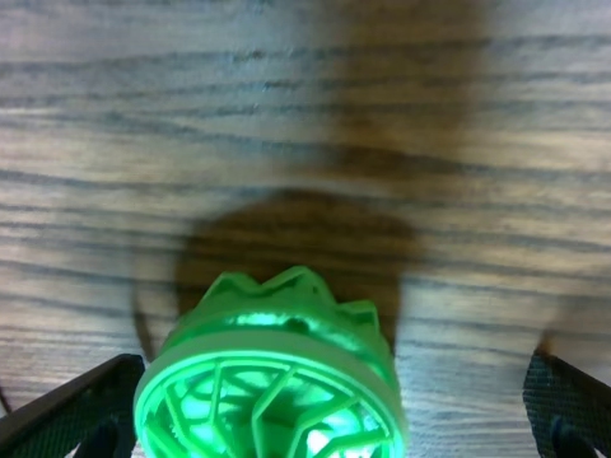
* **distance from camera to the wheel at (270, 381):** 2.8 in.
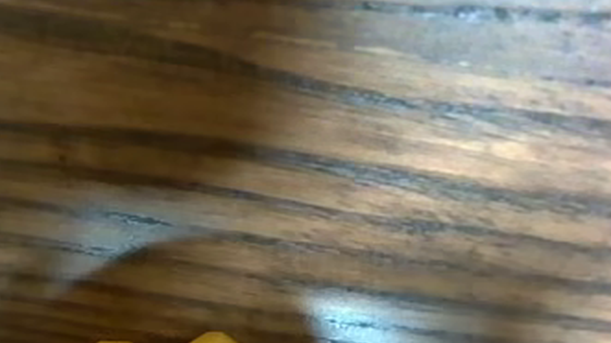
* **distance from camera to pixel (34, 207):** 2.9 in.
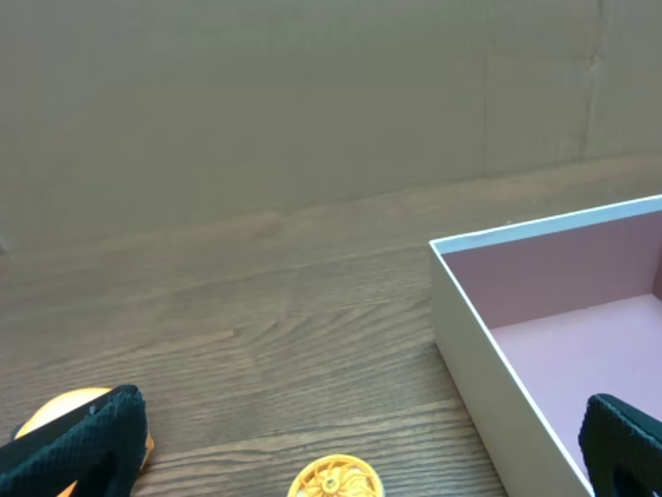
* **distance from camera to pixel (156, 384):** 14.3 in.
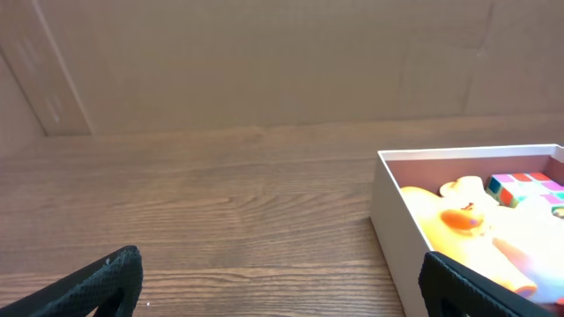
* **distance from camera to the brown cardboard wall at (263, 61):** 21.7 in.
